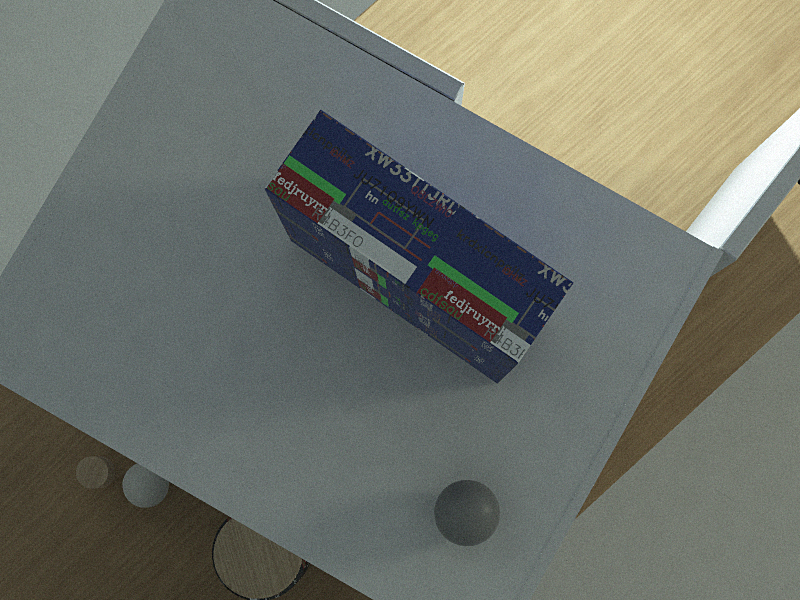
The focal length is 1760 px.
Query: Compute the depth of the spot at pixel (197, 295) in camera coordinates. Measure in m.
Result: About 1.17 m
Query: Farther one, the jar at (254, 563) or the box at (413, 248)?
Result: The jar
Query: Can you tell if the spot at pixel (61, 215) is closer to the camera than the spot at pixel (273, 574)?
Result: Yes
